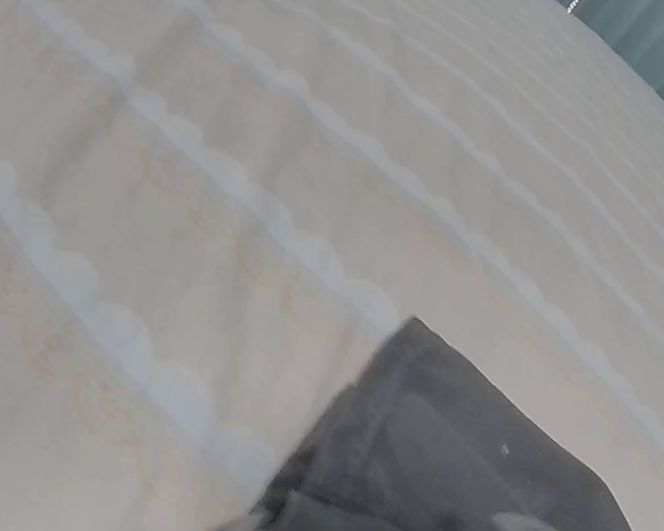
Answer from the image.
Estimate the distance that separates pixel (503,213) and pixel (133,267). (Unit: inches) Tell me briefly.
Answer: 7.8 inches
Give the depth of pixel (219,119) relative to the camera. (Unit: inches) Tell me briefly.
Answer: 7.5 inches, roughly.
How far does the camera sit from pixel (107,371)? (Unit: inches) Tell me briefly.
Answer: About 4.6 inches.
Which one is closer up, pixel (503,213) or pixel (583,472)? Tell me briefly.
Answer: I'd say pixel (583,472).
